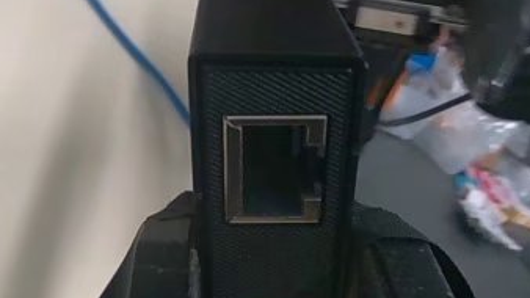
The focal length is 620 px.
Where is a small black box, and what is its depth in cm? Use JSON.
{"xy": [273, 58], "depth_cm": 7.4}
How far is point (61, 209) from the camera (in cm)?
24.2
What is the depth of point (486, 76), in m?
0.15
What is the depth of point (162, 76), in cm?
35.4
